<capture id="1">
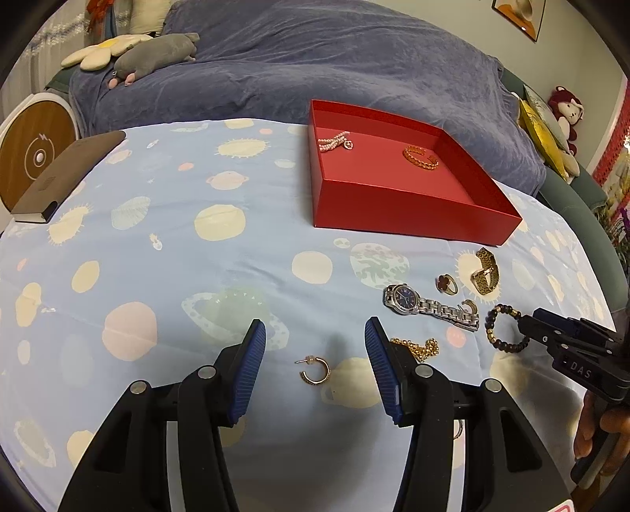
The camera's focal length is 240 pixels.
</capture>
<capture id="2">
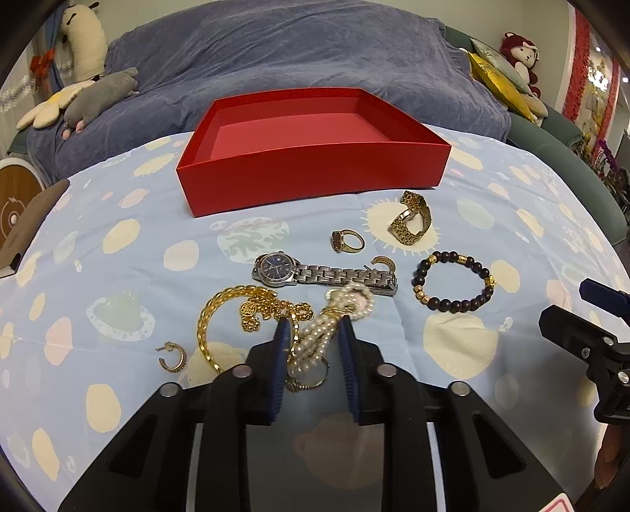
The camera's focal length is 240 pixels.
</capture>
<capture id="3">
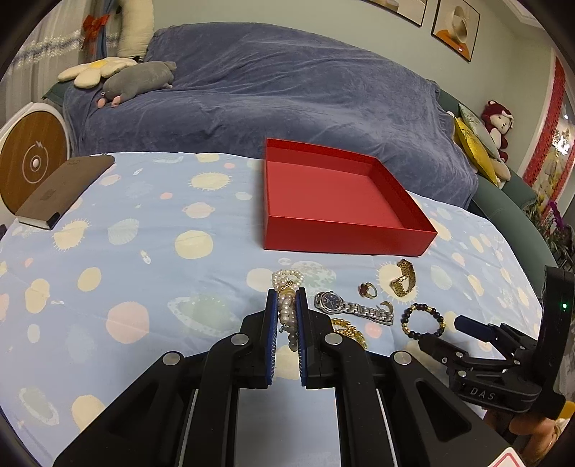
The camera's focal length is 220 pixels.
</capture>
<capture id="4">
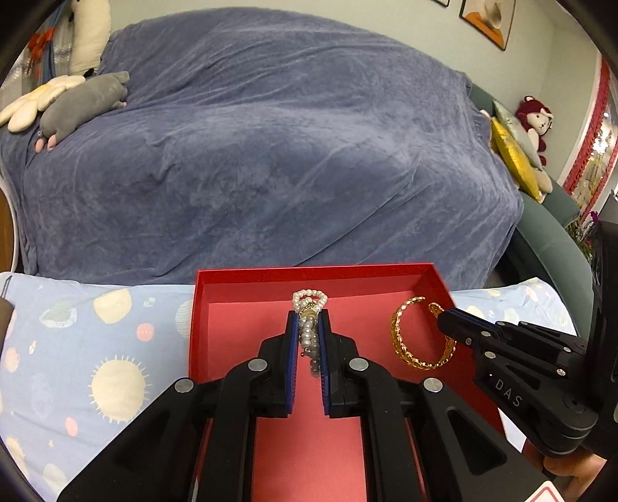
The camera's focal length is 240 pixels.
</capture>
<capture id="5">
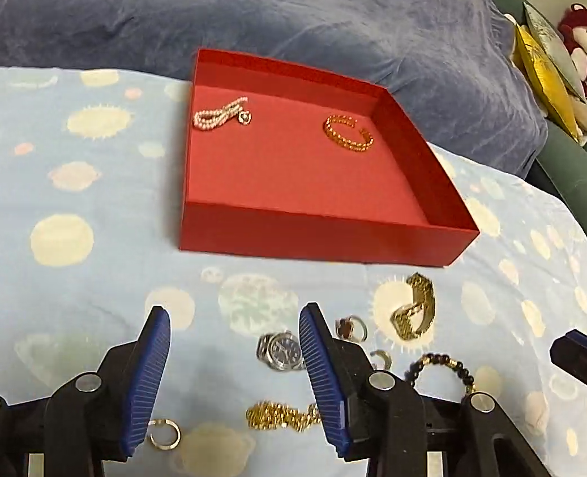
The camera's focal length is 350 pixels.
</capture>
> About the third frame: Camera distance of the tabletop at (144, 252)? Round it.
Around 21 centimeters.
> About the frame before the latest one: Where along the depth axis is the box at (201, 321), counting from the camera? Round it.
Around 18 centimeters.
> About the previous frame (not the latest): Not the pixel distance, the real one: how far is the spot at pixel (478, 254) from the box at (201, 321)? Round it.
Around 100 centimeters.
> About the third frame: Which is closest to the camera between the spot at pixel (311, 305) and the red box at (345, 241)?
The spot at pixel (311, 305).
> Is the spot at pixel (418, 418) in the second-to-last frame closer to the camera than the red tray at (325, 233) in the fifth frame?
Yes.
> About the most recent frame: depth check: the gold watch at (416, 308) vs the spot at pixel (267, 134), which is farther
The spot at pixel (267, 134).
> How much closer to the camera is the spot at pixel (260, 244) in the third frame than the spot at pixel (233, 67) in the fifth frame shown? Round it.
10 centimeters.
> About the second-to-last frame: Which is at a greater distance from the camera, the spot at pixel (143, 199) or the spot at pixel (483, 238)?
The spot at pixel (483, 238).
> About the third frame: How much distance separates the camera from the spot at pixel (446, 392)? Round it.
Around 4 centimeters.
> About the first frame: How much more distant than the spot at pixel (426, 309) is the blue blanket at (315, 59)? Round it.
Around 61 centimeters.
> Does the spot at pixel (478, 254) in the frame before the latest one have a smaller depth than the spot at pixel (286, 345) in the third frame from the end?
No.
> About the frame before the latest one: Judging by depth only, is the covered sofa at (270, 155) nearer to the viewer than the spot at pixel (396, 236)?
Yes.
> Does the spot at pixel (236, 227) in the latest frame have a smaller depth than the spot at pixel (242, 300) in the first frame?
No.
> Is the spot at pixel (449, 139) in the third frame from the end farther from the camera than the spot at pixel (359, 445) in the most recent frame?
Yes.
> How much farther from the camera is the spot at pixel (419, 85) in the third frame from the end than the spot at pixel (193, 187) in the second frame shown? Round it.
94 centimeters.
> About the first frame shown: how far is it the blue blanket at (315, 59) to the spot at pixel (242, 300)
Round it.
Around 111 centimeters.
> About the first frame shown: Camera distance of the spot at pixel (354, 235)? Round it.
Around 21 centimeters.
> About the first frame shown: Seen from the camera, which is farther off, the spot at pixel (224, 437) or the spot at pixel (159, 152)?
The spot at pixel (159, 152).
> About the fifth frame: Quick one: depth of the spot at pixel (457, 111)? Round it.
Around 90 centimeters.
